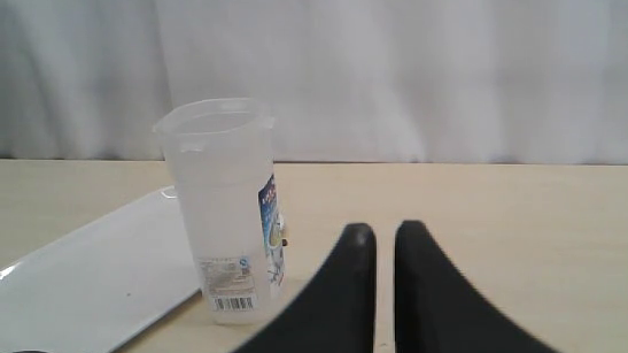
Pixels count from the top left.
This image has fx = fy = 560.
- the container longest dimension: 0.174 m.
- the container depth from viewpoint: 0.402 m.
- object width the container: 0.071 m.
